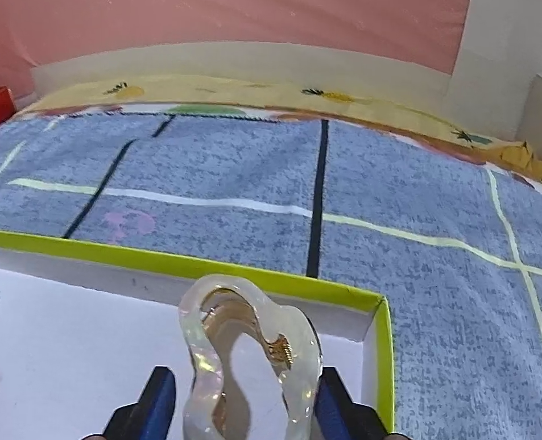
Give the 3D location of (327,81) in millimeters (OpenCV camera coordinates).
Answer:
(202, -496, 1166)

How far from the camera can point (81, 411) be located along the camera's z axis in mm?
118

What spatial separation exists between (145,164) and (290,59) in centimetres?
103.6

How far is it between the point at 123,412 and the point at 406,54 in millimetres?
1250

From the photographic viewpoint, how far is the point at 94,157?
0.280 metres

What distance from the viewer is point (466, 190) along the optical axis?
0.277 meters

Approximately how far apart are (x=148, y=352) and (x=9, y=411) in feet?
0.256

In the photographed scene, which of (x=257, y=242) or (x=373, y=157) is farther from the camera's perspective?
(x=373, y=157)

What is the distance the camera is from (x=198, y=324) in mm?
121

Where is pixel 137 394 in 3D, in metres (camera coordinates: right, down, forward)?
(-0.058, 0.074, 0.129)

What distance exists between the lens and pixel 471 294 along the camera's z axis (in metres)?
0.192

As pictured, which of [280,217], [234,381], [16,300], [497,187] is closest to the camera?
[234,381]

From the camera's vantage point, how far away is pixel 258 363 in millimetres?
146

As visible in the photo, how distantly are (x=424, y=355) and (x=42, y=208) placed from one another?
279mm

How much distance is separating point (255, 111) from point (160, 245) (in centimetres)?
22.6

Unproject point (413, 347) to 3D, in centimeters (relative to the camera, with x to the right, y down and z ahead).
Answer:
(7.4, 6.2, 16.0)

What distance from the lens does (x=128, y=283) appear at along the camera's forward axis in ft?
0.537

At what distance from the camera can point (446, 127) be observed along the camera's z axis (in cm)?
109.0

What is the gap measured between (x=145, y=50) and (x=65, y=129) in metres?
1.049

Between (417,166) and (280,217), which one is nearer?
(280,217)

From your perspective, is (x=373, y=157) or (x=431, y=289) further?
(x=373, y=157)

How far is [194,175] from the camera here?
26.1 cm

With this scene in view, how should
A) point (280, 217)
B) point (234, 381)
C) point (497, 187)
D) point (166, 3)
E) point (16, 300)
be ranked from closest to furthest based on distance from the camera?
point (234, 381) → point (16, 300) → point (280, 217) → point (497, 187) → point (166, 3)
